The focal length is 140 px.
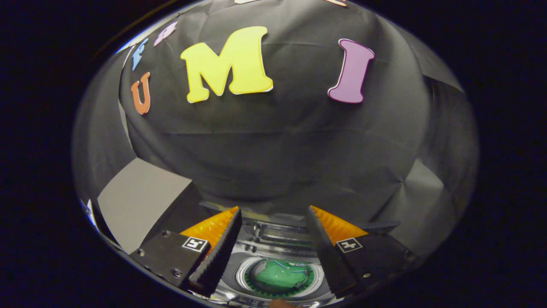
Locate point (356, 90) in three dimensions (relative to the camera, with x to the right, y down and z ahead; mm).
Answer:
(269, -253, 359)

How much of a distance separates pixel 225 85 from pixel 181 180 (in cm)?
36.4

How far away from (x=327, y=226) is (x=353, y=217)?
0.765 meters

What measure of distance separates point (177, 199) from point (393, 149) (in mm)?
685

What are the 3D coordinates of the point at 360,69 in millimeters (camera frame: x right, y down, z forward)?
(266, -320, 289)

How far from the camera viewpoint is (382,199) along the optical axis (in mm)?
488

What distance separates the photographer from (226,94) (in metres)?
0.409

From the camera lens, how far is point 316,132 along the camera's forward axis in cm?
49.5

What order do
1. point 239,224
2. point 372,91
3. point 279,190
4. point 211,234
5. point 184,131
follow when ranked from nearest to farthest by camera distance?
point 211,234, point 239,224, point 372,91, point 184,131, point 279,190

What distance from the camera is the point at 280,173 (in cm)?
65.8

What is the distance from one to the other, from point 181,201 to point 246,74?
429 mm

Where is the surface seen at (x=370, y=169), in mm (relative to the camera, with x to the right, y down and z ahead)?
(411, 68, 506)

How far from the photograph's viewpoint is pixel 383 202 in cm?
48.4

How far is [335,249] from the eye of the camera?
6.3 cm

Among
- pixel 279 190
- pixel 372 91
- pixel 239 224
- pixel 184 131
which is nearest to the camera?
pixel 239 224

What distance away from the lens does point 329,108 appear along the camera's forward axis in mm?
426

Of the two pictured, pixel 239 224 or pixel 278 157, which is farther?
pixel 278 157

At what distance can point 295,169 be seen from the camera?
627mm

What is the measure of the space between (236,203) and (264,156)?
601 millimetres

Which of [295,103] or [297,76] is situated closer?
[297,76]

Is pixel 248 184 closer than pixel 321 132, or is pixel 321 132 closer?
pixel 321 132

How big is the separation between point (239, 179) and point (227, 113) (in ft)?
1.427

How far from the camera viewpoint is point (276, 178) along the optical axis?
2.247ft
